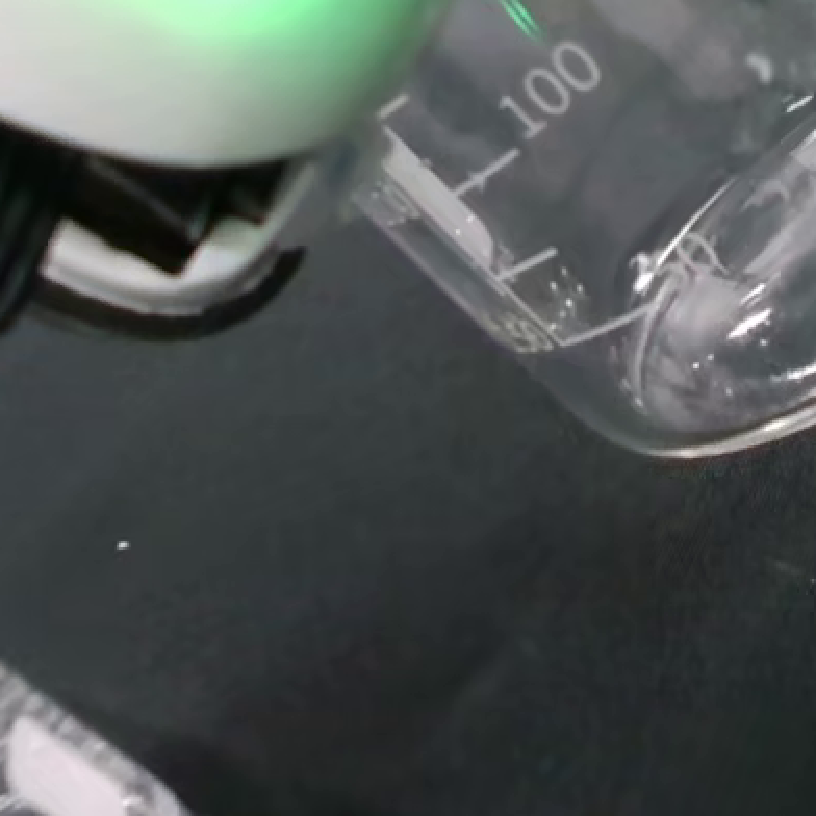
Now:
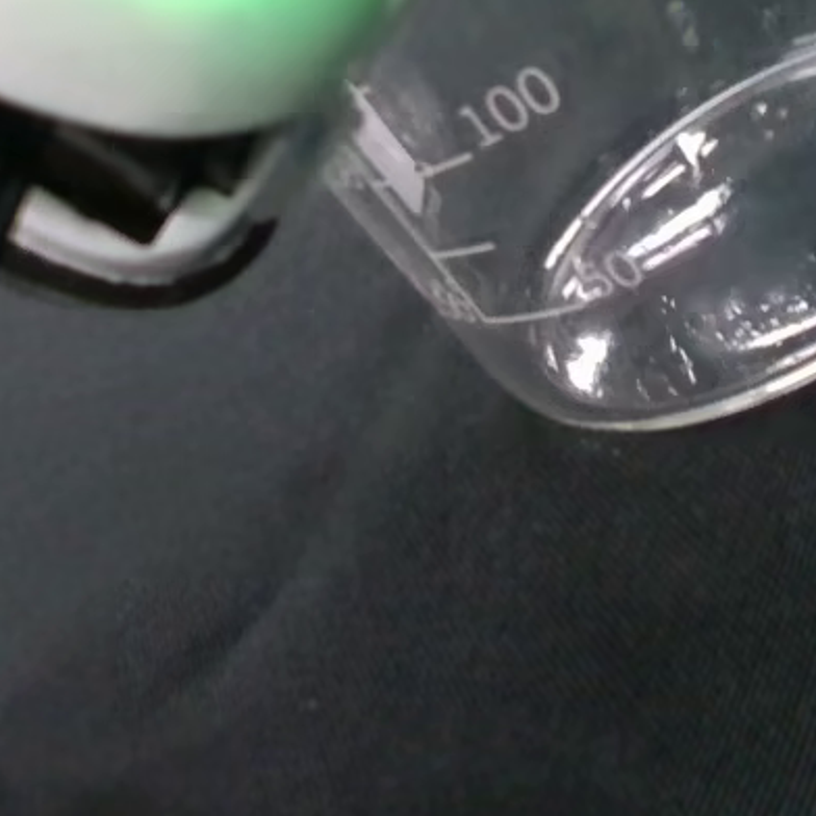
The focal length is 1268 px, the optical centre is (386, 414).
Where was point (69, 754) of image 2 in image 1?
[309, 766]
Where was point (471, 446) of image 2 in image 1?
[675, 547]
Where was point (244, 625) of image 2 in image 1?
[468, 676]
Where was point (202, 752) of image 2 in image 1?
[444, 786]
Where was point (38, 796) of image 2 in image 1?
[284, 799]
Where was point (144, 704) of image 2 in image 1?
[378, 732]
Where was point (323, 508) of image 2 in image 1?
[534, 579]
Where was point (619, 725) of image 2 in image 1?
out of view
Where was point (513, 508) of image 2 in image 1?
[722, 615]
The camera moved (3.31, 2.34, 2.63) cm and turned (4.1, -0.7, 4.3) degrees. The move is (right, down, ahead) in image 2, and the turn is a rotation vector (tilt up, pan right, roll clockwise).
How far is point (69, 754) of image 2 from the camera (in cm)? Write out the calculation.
Match in image 1: (309, 766)
Lens distortion: small
Corrected for the turn = (309, 766) rotated by (-4.1, 0.7, -4.3) degrees = (354, 870)
Disparity in x = 354 - 69 = 285 px
Pixels from centre = 354 - 386 = -32 px
Depth = (focal length * move right - pixels from centre * move ahead) / disparity = (1268 * 3.31 - (-32) * 2.63) / 285 = (4197.08 - (-84.16)) / 285 = 4281.24 / 285 = 15.0 cm
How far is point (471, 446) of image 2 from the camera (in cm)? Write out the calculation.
Match in image 1: (675, 547)
Lens distortion: small
Corrected for the turn = (675, 547) rotated by (-4.1, 0.7, -4.3) degrees = (707, 617)
Disparity in x = 707 - 471 = 236 px
Pixels from centre = 707 - 386 = 321 px
Depth = (focal length * move right - pixels from centre * move ahead) / disparity = (1268 * 3.31 - 321 * 2.63) / 236 = (4197.08 - 844.23) / 236 = 3352.85 / 236 = 14.2 cm
